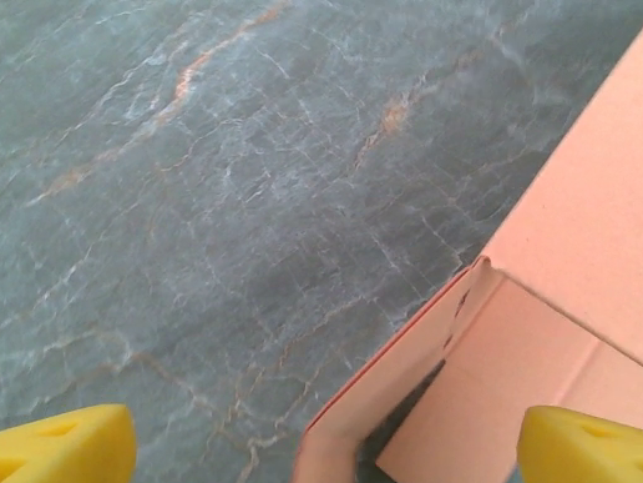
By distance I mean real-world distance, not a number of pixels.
| pixel (519, 117) distance from pixel (586, 438) | 16.9cm |
| est. distance pixel (384, 71) to pixel (182, 127) | 10.3cm |
| farther from viewpoint pixel (101, 58) vs pixel (384, 71) | Pixel (101, 58) |
